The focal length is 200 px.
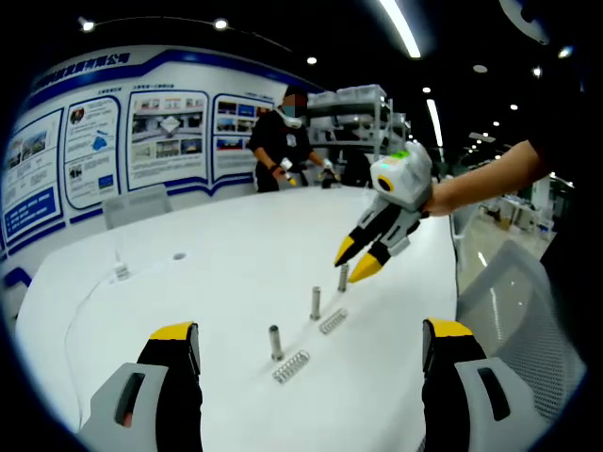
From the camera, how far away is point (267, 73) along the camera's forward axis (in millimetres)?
2158

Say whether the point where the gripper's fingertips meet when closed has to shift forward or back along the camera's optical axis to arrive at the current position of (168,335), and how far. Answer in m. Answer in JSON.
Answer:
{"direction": "back", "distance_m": 0.046}

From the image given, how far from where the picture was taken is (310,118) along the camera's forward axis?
3.022 meters

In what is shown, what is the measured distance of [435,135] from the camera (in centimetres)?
399.3

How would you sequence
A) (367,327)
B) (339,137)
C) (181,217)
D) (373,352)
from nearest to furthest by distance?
(373,352) < (367,327) < (181,217) < (339,137)

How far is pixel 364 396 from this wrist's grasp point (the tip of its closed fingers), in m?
0.147

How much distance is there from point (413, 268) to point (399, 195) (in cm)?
27.2

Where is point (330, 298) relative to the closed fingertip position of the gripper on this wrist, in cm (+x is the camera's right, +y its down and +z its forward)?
(3.6, 6.2, 22.1)

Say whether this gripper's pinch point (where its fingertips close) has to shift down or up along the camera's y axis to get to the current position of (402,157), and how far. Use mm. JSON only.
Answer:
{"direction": "up", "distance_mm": 151}

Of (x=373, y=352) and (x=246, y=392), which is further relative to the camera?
(x=373, y=352)

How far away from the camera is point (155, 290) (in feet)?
1.004

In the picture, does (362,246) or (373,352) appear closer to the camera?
(373,352)

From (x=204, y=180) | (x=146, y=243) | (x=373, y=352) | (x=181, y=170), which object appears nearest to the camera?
(x=373, y=352)

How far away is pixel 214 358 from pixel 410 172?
34.2 cm

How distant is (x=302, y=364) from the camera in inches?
8.17

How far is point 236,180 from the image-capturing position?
2372 mm

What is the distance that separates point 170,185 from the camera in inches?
67.24

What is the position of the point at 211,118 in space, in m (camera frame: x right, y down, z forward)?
(-1.101, -1.290, 1.837)

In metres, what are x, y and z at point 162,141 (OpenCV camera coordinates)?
(-1.479, -0.908, 1.493)

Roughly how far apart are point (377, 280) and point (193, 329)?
37.0 centimetres

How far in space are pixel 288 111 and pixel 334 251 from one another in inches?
51.61

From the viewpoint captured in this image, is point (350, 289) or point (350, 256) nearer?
point (350, 256)

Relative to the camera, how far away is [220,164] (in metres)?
2.117

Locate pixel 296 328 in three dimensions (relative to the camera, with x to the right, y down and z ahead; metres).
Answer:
(-0.017, 0.143, 0.268)

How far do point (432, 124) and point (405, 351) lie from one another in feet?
18.157

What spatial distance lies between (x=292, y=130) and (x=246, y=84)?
1388mm

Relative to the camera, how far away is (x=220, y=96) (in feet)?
5.959
